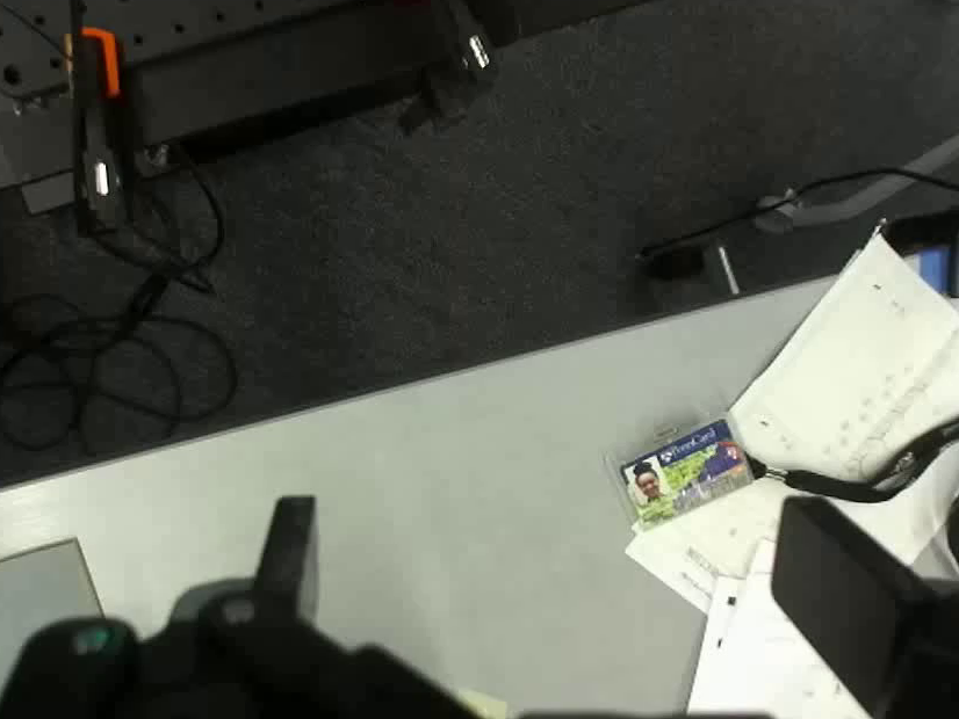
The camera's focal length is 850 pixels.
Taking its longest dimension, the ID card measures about 3 inches.
